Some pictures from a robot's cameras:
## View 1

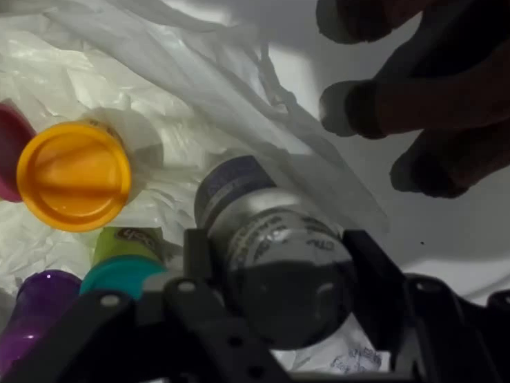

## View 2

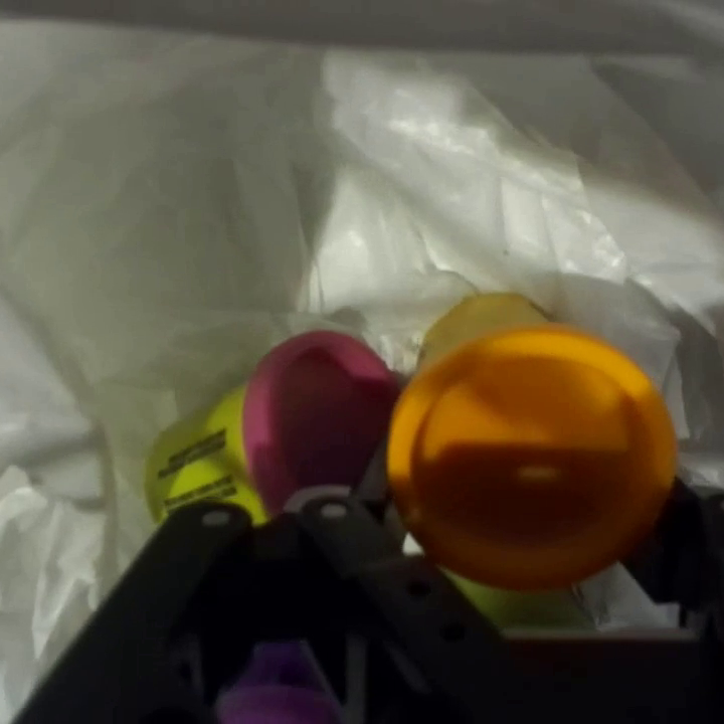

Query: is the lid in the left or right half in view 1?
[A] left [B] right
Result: [A] left
